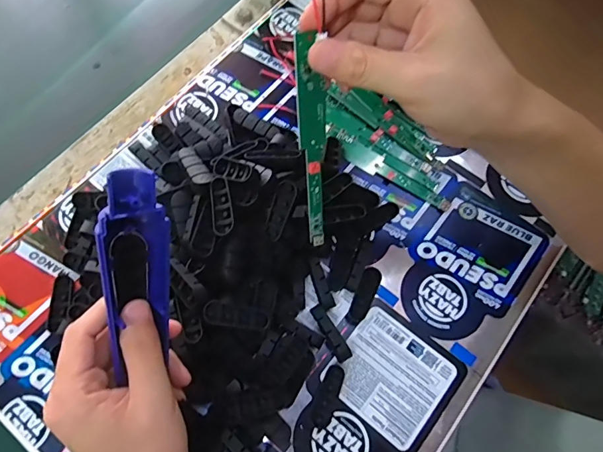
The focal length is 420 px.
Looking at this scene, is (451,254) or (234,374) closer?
(234,374)

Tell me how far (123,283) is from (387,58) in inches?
7.81

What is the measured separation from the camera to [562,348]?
26.73 inches

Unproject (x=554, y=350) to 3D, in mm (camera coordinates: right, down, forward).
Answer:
(393, 196, 694)

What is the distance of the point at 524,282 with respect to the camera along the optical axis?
0.39 metres

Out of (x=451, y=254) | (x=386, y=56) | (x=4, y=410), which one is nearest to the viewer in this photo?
(x=386, y=56)

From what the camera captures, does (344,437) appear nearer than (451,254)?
Yes

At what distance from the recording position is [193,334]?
303 mm

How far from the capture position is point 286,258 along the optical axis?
1.123 feet

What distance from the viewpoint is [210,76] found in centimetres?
42.7

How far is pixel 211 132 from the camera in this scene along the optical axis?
1.285ft

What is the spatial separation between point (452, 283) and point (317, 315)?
124 millimetres

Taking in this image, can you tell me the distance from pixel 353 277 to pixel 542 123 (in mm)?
176

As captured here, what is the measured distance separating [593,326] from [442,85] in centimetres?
64.7

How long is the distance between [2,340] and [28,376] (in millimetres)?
37

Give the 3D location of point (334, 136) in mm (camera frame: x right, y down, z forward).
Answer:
(30, -86, 413)

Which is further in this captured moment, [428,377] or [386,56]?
[428,377]

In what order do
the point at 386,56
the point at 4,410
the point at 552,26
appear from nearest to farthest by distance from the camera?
the point at 386,56 → the point at 4,410 → the point at 552,26

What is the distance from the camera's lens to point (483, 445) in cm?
43.5

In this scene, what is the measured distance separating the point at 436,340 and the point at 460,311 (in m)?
0.03

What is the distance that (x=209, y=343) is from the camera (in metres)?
0.31

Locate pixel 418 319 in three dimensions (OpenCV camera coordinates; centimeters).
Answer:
(9.7, 7.9, 36.5)

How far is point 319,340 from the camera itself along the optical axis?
1.114ft
